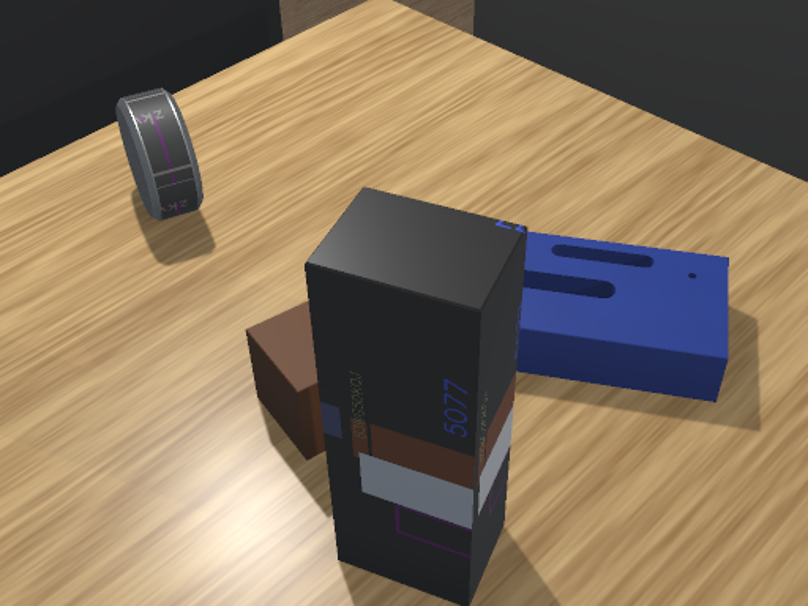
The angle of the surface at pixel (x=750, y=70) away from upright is 0 degrees.
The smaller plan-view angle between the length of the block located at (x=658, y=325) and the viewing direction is 76 degrees.
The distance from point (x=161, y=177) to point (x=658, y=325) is 32 cm.
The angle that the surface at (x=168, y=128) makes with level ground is 36 degrees.
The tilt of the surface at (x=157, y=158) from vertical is 31 degrees.
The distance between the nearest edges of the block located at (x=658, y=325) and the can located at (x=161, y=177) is 17 cm.
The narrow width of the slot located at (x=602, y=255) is 1 cm.
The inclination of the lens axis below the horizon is 43 degrees.
